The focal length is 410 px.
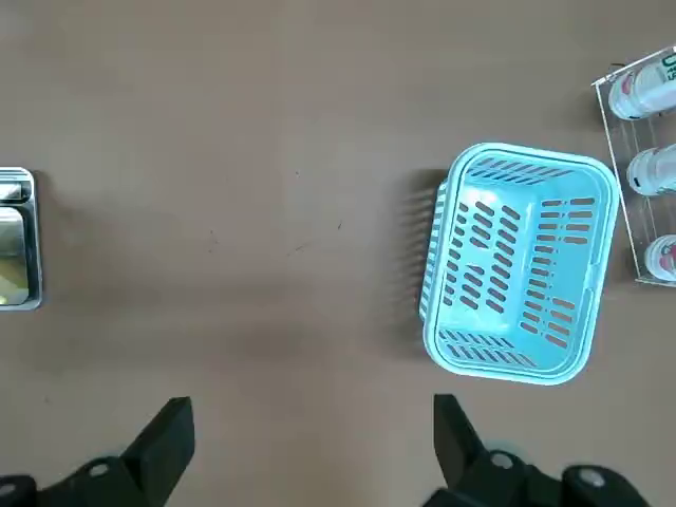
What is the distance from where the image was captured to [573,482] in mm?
90

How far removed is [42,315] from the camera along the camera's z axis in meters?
0.61

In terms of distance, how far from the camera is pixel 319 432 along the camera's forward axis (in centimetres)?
63.5

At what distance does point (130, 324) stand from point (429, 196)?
49.2 cm

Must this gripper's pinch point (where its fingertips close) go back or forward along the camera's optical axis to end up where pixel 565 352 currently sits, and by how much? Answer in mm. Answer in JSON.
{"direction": "forward", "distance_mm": 352}

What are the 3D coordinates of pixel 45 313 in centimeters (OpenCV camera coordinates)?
(-44.3, 8.7, 61.2)

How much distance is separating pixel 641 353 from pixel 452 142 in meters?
0.45

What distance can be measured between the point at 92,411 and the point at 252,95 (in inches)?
21.24

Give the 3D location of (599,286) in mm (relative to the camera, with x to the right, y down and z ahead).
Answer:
(309, 37, 482)

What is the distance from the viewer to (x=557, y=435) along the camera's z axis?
0.65 meters

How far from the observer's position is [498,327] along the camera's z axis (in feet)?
2.05

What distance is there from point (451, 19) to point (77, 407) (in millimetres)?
815

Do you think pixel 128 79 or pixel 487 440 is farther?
pixel 487 440

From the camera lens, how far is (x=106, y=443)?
627 mm

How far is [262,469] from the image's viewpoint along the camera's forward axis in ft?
2.09

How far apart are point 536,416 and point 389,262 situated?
34.1cm

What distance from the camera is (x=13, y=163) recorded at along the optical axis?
597 millimetres

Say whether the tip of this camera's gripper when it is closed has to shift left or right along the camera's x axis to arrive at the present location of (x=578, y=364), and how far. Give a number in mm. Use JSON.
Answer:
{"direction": "right", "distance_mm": 294}

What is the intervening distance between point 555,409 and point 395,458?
26.5cm

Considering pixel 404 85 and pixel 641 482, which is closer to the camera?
pixel 404 85

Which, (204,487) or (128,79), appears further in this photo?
(204,487)

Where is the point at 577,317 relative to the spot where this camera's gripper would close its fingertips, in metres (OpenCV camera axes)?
(0.300, 0.022, 0.343)

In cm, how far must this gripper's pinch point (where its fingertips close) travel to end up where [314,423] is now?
52.2

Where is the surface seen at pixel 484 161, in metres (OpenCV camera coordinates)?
(0.176, -0.114, 0.494)

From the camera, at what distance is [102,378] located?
2.038ft
